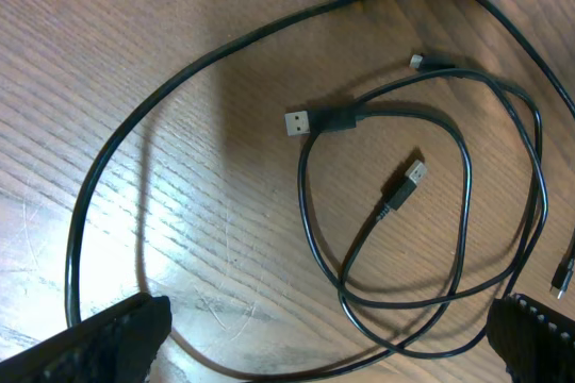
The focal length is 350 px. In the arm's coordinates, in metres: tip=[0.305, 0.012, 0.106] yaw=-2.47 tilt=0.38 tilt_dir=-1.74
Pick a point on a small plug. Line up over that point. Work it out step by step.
Small plug: pixel (415, 173)
Where the gripper would land: (273, 208)
Offset right in the picture ≈ 0.090 m
Offset up in the picture ≈ 0.019 m
Picture right, in the arm's axes = (cos(yaw), sin(yaw)) = (cos(-2.47), sin(-2.47)) = (-0.783, -0.622)
Picture up, in the arm's axes = (-sin(yaw), cos(yaw)) = (0.622, -0.783)
Move = offset right × picture right + offset up × picture up = 0.090 × (-0.783, -0.622) + 0.019 × (0.622, -0.783) = (-0.059, -0.071) m
Target = tip + move = (0.305, 0.012) + (-0.059, -0.071) = (0.246, -0.059) m
Length of the move = √((-0.059)² + (-0.071)²) = 0.092 m
Already lined up (within 0.02 m)? 0.092 ≥ 0.02, so no
